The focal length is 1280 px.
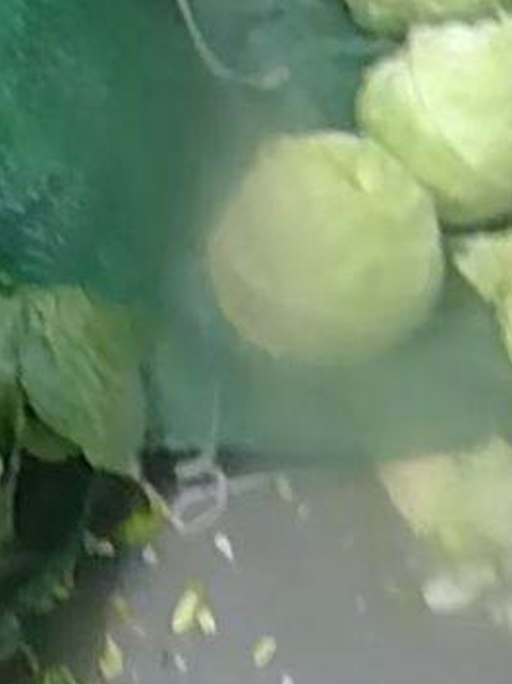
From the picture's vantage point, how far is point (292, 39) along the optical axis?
36.05 inches

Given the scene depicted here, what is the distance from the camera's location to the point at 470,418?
0.64 meters

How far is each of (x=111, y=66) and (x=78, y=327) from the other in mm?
182

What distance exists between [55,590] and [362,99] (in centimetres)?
35.2

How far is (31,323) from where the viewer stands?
1.997 ft

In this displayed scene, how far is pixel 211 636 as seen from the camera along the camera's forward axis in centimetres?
56.9

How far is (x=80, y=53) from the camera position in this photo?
2.328 ft

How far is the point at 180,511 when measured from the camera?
0.63 metres

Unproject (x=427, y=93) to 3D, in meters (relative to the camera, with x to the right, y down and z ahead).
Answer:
(0.094, -0.134, 0.718)

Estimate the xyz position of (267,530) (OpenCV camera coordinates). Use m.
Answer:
(0.006, 0.091, 0.612)

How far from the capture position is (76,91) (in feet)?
2.31

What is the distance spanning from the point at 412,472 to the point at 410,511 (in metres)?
0.02

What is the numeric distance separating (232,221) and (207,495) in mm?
145

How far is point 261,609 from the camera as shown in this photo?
577mm

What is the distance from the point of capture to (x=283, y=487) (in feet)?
2.05

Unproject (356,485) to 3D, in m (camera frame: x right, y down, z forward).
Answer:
(0.049, 0.071, 0.620)
